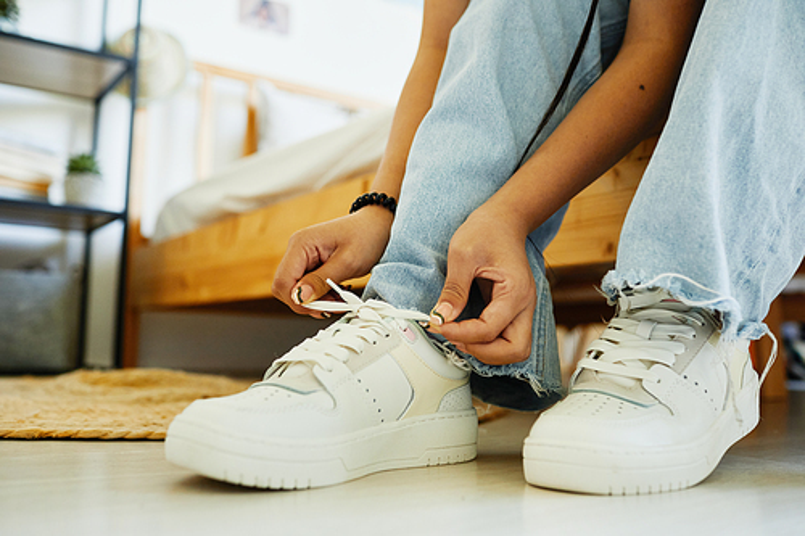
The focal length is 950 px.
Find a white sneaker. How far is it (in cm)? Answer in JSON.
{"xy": [337, 408], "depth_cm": 76.1}
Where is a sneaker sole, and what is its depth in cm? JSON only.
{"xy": [321, 451], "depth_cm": 74.0}
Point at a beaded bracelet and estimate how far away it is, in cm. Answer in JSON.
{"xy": [374, 200], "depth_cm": 96.6}
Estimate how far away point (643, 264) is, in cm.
74.7
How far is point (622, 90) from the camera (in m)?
0.871
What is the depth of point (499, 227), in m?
0.808
